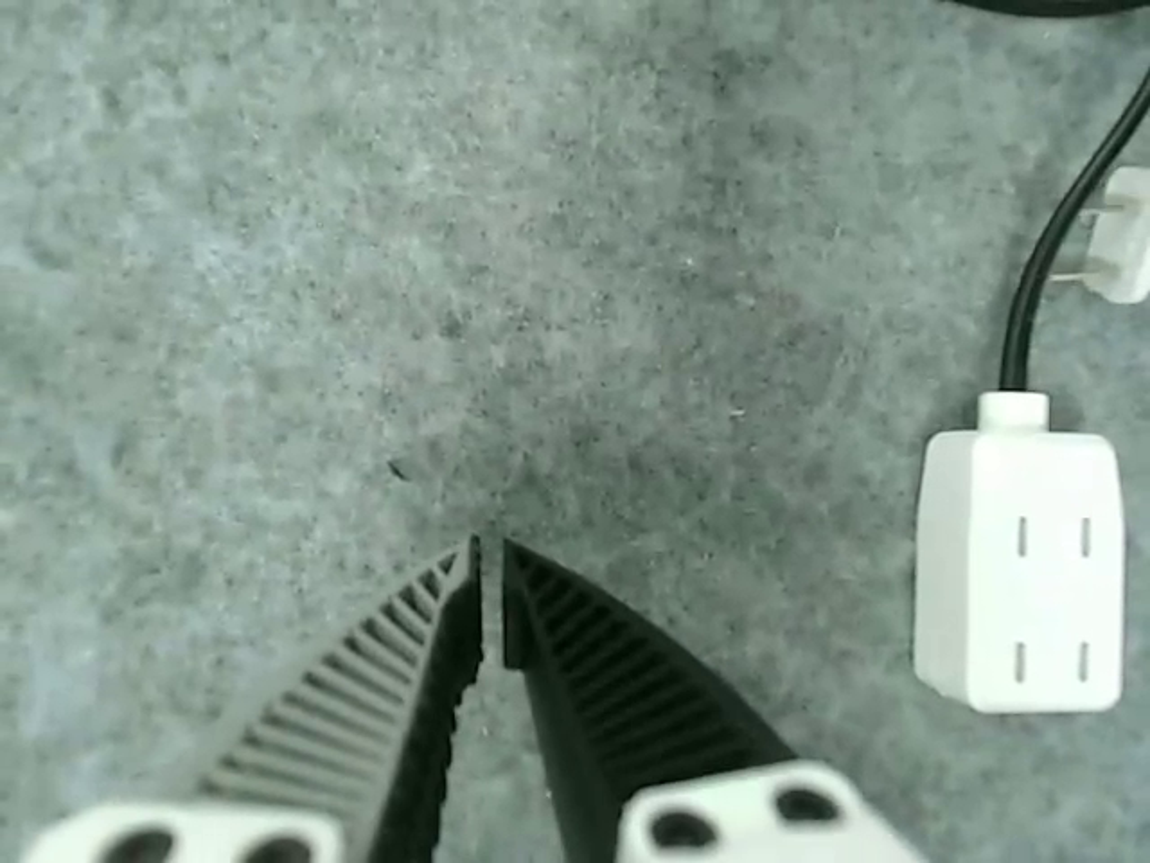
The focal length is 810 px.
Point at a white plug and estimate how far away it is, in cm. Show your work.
Pixel: (1019, 576)
Opposite edges: (1016, 713), (1023, 393)
Span in pixels = √((1023 - 1016)² + (713 - 393)²) = 320 px
Physical span ≈ 5.7 cm
Depth = focal length · physical span / span in pixels = 810 · 5.7 / 320 = 14.4 cm
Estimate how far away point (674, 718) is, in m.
0.088
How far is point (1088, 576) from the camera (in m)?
0.142
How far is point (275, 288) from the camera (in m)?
0.142
